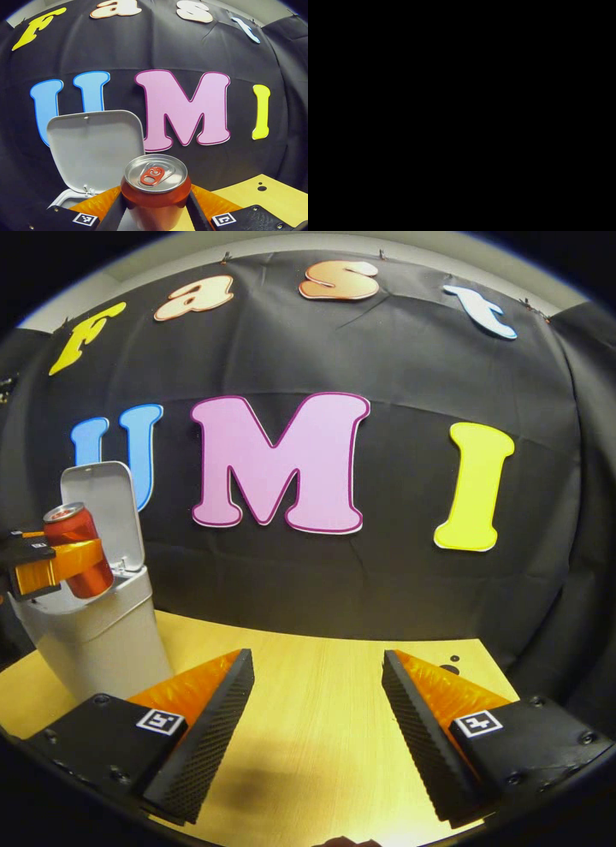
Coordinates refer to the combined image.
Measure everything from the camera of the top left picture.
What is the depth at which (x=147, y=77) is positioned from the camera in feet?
1.469

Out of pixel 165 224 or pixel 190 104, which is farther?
pixel 190 104

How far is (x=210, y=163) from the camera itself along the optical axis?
0.484 meters

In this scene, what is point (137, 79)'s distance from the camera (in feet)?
1.464

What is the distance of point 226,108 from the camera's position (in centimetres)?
46.8

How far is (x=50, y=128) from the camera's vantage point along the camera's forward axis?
204 mm

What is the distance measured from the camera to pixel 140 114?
0.449 m

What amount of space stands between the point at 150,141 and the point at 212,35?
1.925ft

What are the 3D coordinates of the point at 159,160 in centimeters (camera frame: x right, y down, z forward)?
(0.5, 4.7, 11.7)

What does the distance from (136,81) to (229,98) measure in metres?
0.361

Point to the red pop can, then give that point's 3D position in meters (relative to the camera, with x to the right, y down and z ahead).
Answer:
(155,178), at (0.001, 0.056, 0.095)

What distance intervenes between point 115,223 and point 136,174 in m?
0.056

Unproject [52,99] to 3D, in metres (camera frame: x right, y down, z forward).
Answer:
(-0.372, -0.076, 0.383)

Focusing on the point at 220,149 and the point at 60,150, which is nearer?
the point at 60,150

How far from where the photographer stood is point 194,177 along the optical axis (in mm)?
486

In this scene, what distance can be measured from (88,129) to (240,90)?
571mm

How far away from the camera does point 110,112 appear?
230 millimetres

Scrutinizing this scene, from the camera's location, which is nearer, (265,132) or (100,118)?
(100,118)
